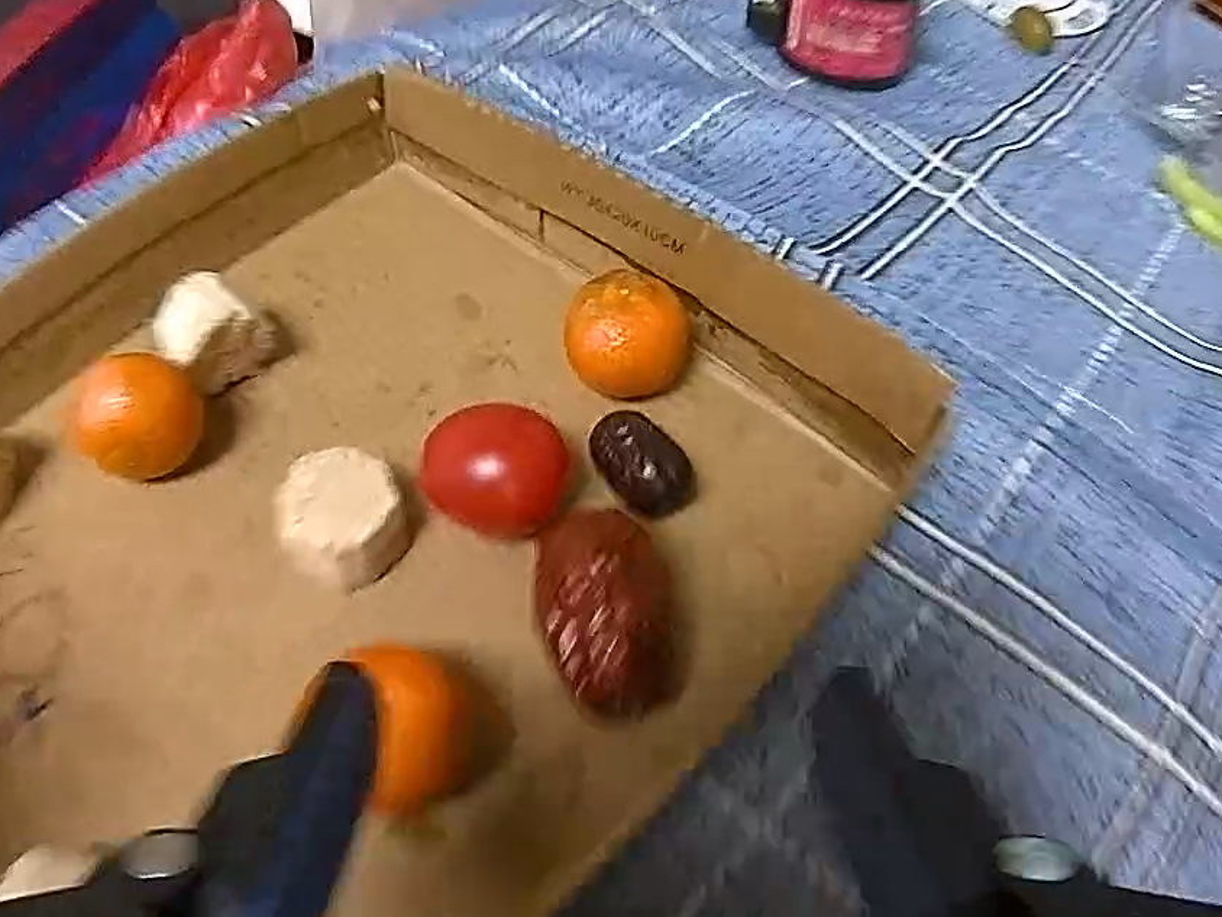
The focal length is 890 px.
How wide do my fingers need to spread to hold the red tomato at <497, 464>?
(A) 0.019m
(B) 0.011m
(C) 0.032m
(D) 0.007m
C
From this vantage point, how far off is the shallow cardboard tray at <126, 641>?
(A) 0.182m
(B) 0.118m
A
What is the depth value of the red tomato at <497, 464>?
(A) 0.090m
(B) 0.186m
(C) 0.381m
B
